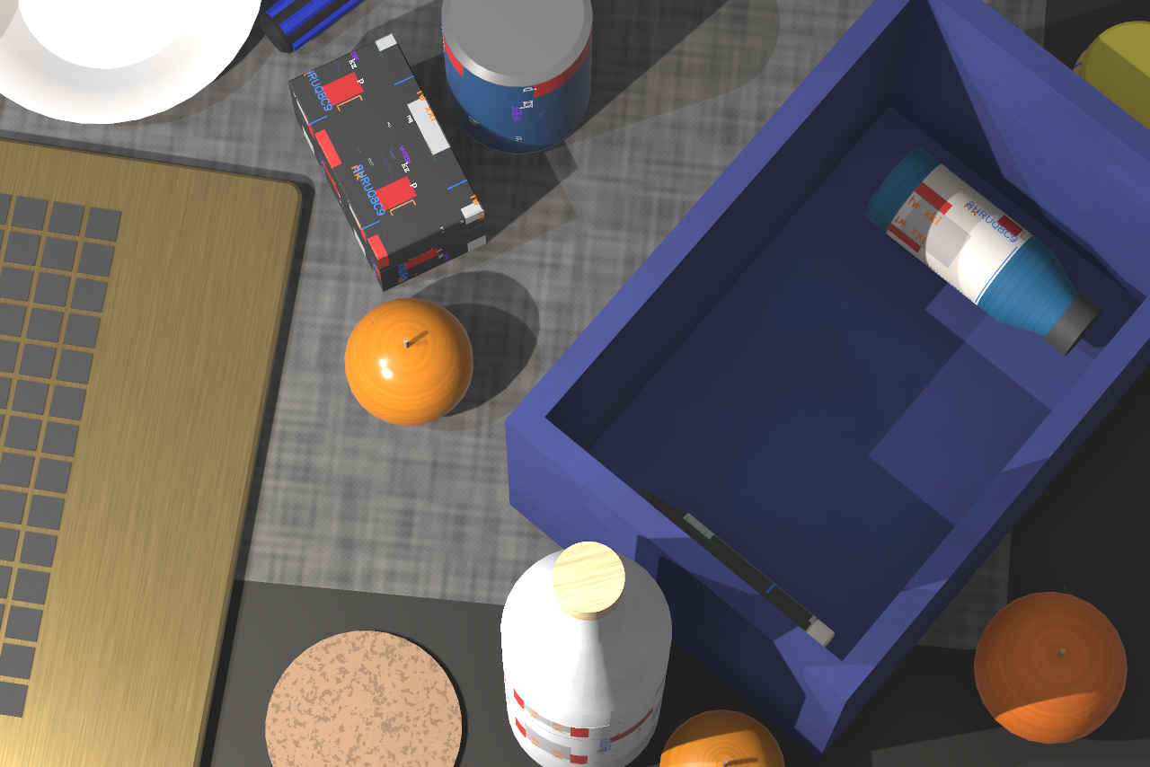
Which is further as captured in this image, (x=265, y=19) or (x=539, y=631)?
(x=265, y=19)

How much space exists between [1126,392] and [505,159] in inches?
13.32

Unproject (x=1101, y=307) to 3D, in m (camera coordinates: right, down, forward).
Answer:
(0.268, -0.039, 1.783)

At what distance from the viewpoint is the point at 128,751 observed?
67.45 inches

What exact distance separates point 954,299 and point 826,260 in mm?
68

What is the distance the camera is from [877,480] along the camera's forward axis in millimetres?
1759

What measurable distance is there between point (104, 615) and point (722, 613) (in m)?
0.327

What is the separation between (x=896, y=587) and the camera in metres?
1.745

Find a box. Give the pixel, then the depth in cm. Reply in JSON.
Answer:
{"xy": [388, 162], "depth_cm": 174.5}

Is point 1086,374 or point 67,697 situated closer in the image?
point 1086,374

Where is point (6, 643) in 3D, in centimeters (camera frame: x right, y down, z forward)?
(-28.0, 12.8, 172.6)

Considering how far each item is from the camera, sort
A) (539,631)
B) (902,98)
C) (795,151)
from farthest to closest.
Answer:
1. (902,98)
2. (795,151)
3. (539,631)

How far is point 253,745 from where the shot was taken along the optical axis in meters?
1.727

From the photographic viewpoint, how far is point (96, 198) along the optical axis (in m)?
1.786

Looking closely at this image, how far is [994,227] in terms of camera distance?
5.735 feet

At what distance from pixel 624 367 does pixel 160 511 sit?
0.815 feet

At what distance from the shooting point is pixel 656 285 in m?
1.611

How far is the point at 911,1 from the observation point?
5.425 ft
